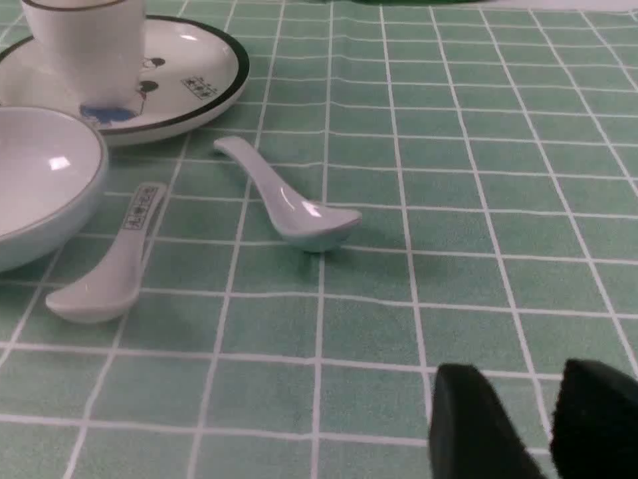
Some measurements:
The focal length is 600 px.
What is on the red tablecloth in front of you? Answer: The tablecloth is green, not red; it has white spoons, a bowl, a plate and a cup on it.
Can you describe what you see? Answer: White spoons, a bowl, and a cup on a dark-rimmed plate sit on a green checked tablecloth, with my dark gripper tips at the lower right.
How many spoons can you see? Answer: Two spoons.
For the point at (294, 140) and the point at (527, 269), whose distance to the camera is larger? Answer: point at (294, 140)
Tell me how far into the scene the marked handle at (141, 207) sits, measured from the camera. Use cm. A rough figure will do. Just the number. Answer: 35
Depth of the plain white spoon at (294, 207) from the viewer, in cm? A rough figure will do. Just the number. Answer: 35
